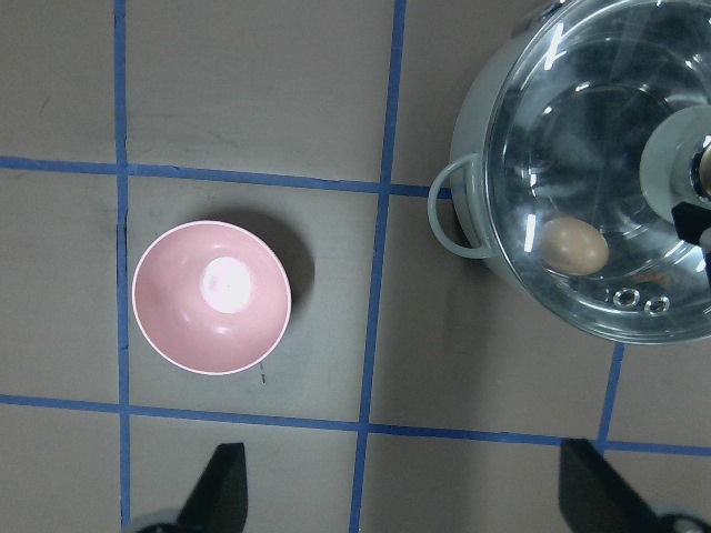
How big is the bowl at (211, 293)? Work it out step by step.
Actual size ≈ 13.4 cm
Edges: (132, 298), (290, 298)
Size in the image = 290 - 132 = 158 px
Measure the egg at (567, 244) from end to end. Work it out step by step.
Actual size ≈ 5.4 cm
Edges: (540, 234), (606, 260)
Size in the image = √((606 - 540)² + (260 - 234)²) = 71 px
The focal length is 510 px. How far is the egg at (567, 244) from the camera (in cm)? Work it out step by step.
Distance from the camera = focal length · actual size / size in the image = 510 · 5.4 / 71 = 38.8 cm
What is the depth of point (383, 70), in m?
0.45
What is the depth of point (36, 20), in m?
0.44
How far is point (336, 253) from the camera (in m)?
0.48
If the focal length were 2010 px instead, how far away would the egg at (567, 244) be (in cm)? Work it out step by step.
Distance from the camera = focal length · actual size / size in the image = 2010 · 5.4 / 71 = 152.9 cm
